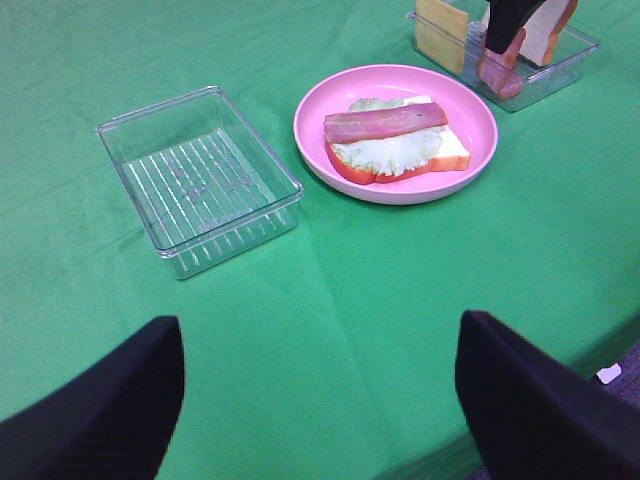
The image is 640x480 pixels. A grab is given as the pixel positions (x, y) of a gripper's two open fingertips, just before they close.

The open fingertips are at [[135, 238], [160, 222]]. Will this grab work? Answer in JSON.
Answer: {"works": true}

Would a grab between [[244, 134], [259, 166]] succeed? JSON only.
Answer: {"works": false, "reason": "too_narrow"}

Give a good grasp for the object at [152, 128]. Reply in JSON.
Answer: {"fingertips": [[235, 165], [267, 135]]}

